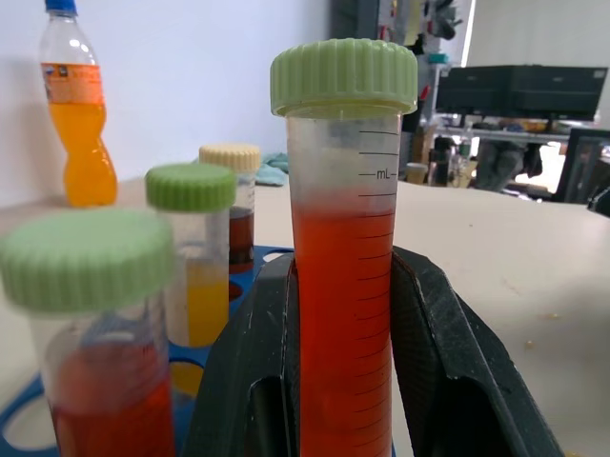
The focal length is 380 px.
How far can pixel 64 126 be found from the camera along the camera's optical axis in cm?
43.6

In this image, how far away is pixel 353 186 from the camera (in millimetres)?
82

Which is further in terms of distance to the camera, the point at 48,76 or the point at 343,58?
the point at 48,76

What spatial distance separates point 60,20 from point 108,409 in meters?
0.487

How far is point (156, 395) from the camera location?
9.9cm

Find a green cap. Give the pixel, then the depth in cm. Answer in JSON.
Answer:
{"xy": [344, 80], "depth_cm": 7.4}

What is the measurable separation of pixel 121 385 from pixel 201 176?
0.076 metres

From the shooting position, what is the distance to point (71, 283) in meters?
0.072

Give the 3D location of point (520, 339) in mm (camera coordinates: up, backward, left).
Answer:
(-70, -239, -138)

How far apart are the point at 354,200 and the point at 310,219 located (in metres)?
0.011

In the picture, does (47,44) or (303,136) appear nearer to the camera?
(303,136)

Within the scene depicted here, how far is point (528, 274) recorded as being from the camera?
0.331m

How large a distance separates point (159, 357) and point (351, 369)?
50 mm

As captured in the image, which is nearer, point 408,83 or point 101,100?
point 408,83

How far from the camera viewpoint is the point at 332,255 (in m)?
0.085

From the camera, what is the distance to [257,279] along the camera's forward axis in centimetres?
8.1

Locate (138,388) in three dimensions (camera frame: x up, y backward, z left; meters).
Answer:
(-0.040, -0.093, 0.042)

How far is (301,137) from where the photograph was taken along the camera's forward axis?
0.085 m
